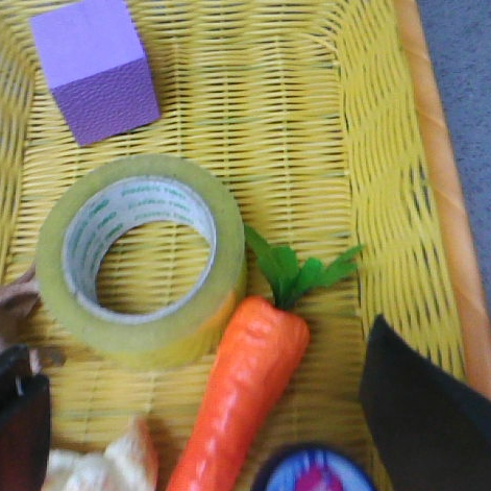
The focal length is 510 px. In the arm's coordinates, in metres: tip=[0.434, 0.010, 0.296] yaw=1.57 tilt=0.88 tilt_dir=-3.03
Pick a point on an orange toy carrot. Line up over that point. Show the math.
Orange toy carrot: at (241, 387)
Going straight down, the gripper lands at: (244, 455)
Gap right in the picture ~ 0.001 m
Gap up in the picture ~ 0.029 m
Picture right, in the arm's axes = (cos(yaw), sin(yaw)) = (cos(1.57), sin(1.57)) = (0.001, 1.000)
Picture up, in the arm's axes = (-sin(yaw), cos(yaw)) = (-1.000, 0.001)
Move = gap right * picture right + gap up * picture up = 0.001 * (0.001, 1.000) + 0.029 * (-1.000, 0.001) = (-0.029, 0.001) m
New position = tip + move = (0.434, 0.010) + (-0.029, 0.001) = (0.405, 0.011) m
Distance to move = sqrt((-0.029)**2 + 0.001**2) = 0.029 m
Lined up to begin with (within 0.02 m)? 0.029 >= 0.02, so no
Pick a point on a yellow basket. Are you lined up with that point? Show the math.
Yellow basket: at (387, 177)
Going straight down, the gripper lands at: (244, 455)
Gap right in the picture ~ 0.087 m
Gap up in the picture ~ 0.136 m
Picture right, in the arm's axes = (cos(yaw), sin(yaw)) = (cos(1.57), sin(1.57)) = (0.001, 1.000)
Picture up, in the arm's axes = (-sin(yaw), cos(yaw)) = (-1.000, 0.001)
Move = gap right * picture right + gap up * picture up = 0.087 * (0.001, 1.000) + 0.136 * (-1.000, 0.001) = (-0.136, 0.087) m
New position = tip + move = (0.434, 0.010) + (-0.136, 0.087) = (0.298, 0.097) m
Distance to move = sqrt((-0.136)**2 + 0.087**2) = 0.161 m
Lined up (within 0.02 m)? 0.161 >= 0.02, so no
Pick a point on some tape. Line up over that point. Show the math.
Tape: at (140, 255)
Going straight down, the gripper lands at: (244, 455)
Gap right in the picture ~ -0.060 m
Gap up in the picture ~ 0.121 m
Picture right, in the arm's axes = (cos(yaw), sin(yaw)) = (cos(1.57), sin(1.57)) = (0.001, 1.000)
Picture up, in the arm's axes = (-sin(yaw), cos(yaw)) = (-1.000, 0.001)
Move = gap right * picture right + gap up * picture up = -0.060 * (0.001, 1.000) + 0.121 * (-1.000, 0.001) = (-0.121, -0.060) m
New position = tip + move = (0.434, 0.010) + (-0.121, -0.060) = (0.313, -0.050) m
Distance to move = sqrt((-0.121)**2 + (-0.060)**2) = 0.135 m
Lined up to begin with (within 0.02 m)? 0.135 >= 0.02, so no
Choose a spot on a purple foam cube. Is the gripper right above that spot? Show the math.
Purple foam cube: at (95, 71)
Going straight down, the gripper lands at: (244, 455)
Gap right in the picture ~ -0.071 m
Gap up in the picture ~ 0.204 m
Picture right, in the arm's axes = (cos(yaw), sin(yaw)) = (cos(1.57), sin(1.57)) = (0.001, 1.000)
Picture up, in the arm's axes = (-sin(yaw), cos(yaw)) = (-1.000, 0.001)
Move = gap right * picture right + gap up * picture up = -0.071 * (0.001, 1.000) + 0.204 * (-1.000, 0.001) = (-0.204, -0.071) m
New position = tip + move = (0.434, 0.010) + (-0.204, -0.071) = (0.230, -0.061) m
Distance to move = sqrt((-0.204)**2 + (-0.071)**2) = 0.216 m
Lined up (within 0.02 m)? 0.216 >= 0.02, so no
